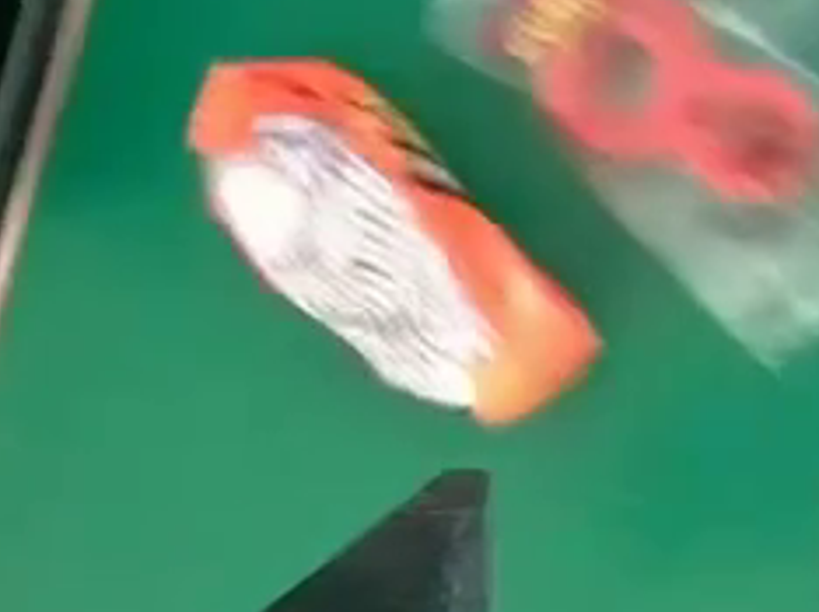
End to end, the orange candy wrapper spans about 75 millimetres.
The span of the orange candy wrapper from edge to edge is 32 millimetres.
The z-distance from the camera to the orange candy wrapper is 172 millimetres.
